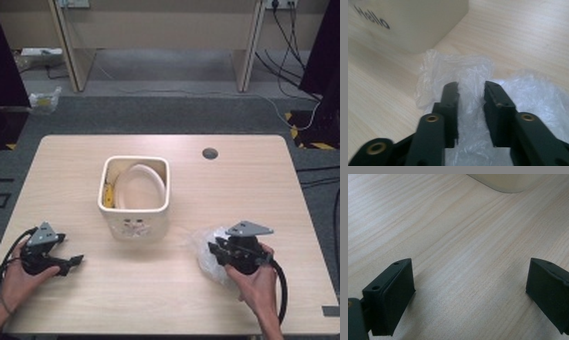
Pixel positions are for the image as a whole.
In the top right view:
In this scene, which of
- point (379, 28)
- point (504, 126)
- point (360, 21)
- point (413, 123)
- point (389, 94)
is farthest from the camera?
point (360, 21)

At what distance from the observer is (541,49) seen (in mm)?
199

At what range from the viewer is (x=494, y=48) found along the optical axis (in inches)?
8.24

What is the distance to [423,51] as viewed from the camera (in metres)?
0.216

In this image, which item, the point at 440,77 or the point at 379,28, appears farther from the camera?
the point at 379,28

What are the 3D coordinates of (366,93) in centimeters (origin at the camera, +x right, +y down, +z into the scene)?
(-11.8, 1.4, 19.0)

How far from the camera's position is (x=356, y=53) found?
232mm

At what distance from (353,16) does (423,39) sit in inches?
7.68

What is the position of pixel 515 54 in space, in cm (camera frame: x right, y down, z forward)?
(7.6, -3.8, 20.0)

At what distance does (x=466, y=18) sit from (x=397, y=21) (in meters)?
0.122

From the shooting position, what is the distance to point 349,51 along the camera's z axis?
23.6 cm

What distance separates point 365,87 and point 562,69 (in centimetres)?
24.9

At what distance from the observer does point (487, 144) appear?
0.113 m

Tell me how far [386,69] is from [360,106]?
0.059 meters

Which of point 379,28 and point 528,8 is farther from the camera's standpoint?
point 528,8

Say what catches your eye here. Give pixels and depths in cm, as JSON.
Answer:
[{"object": "bag", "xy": [532, 93], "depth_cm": 16.1}, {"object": "bin", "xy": [421, 21], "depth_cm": 18.1}]

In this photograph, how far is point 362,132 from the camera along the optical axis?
163 millimetres

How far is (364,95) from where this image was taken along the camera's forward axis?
18.9 centimetres
